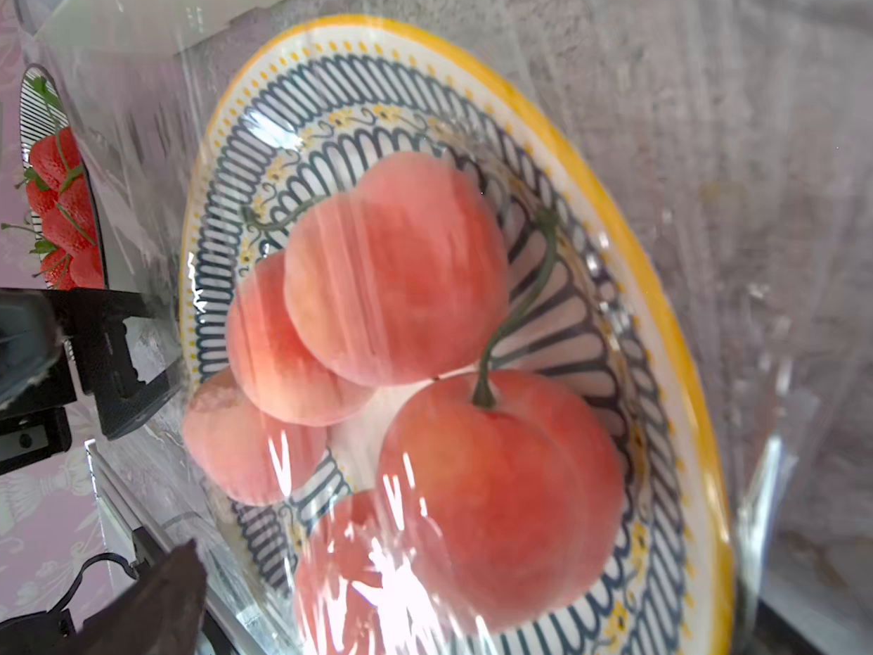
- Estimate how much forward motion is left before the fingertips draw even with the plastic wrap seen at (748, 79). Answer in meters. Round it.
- Close to 0.03 meters.
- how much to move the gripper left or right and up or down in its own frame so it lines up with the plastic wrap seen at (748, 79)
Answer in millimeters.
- It's 58 millimeters right and 83 millimeters up in the gripper's frame.
